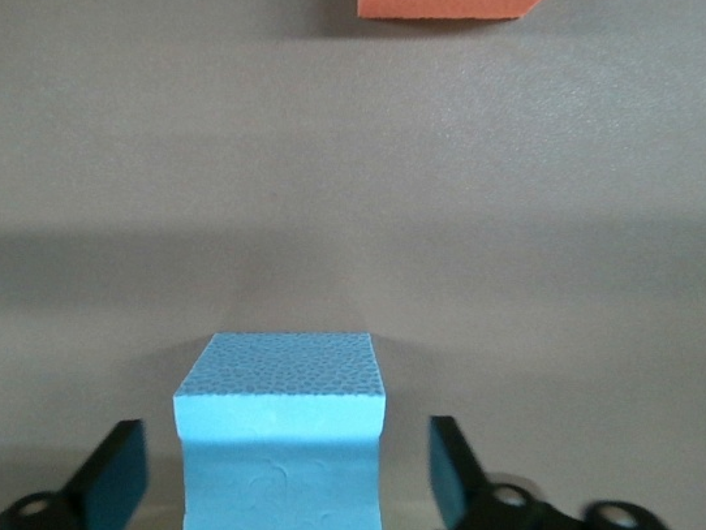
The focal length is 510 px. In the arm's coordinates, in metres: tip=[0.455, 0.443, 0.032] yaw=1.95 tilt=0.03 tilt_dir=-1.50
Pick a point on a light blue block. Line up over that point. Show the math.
Light blue block: pixel (279, 452)
Where the gripper would land: (287, 429)
Offset right in the picture ≈ 0.000 m
Offset up in the picture ≈ 0.005 m, ignoring height (the point only appears below the landing spot because of the viewpoint)
Picture right, in the arm's axes = (cos(yaw), sin(yaw)) = (cos(1.95), sin(1.95)) = (-0.370, 0.929)
Picture up, in the arm's axes = (-sin(yaw), cos(yaw)) = (-0.929, -0.370)
Move = offset right * picture right + offset up * picture up = 0.000 * (-0.370, 0.929) + 0.005 * (-0.929, -0.370) = (-0.005, -0.002) m
New position = tip + move = (0.455, 0.443) + (-0.005, -0.002) = (0.450, 0.441) m
Length of the move = sqrt((-0.005)^2 + (-0.002)^2) = 0.005 m
Lined up before moving (within 0.02 m)? 0.005 < 0.02, so yes
